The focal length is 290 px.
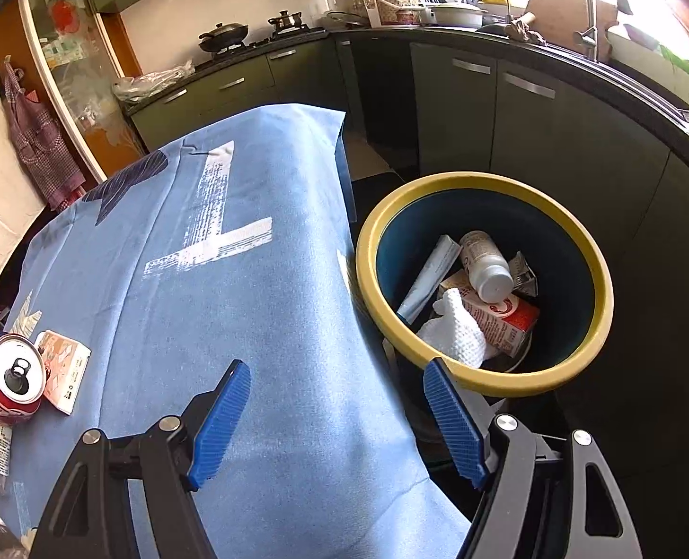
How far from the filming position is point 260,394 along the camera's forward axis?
0.127 m

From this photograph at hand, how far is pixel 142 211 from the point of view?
0.277 meters

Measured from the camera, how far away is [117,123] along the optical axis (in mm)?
1079

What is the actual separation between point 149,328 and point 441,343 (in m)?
0.243

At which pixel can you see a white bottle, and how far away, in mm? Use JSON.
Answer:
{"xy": [485, 264], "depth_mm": 272}

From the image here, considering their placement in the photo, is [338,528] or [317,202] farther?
[317,202]

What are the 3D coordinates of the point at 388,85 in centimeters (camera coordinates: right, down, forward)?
(18.3, -78.7, 98.1)

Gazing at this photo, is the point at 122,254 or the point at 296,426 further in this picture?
the point at 122,254

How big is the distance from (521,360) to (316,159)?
1.003 ft

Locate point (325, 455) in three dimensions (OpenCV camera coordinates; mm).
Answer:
(-7, 73, 105)

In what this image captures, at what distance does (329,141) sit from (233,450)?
38.9cm

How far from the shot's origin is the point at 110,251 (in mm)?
243

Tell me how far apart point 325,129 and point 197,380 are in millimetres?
374

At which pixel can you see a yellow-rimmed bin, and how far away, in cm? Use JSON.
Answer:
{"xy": [488, 182], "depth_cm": 27.6}

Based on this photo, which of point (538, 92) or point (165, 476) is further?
point (538, 92)

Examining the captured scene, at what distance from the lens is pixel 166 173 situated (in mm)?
320

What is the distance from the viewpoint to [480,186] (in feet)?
0.919

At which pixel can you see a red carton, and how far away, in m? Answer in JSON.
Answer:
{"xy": [502, 321], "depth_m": 0.257}

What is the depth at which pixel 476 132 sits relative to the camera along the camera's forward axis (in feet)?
2.068

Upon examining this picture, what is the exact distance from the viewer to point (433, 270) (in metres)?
0.309
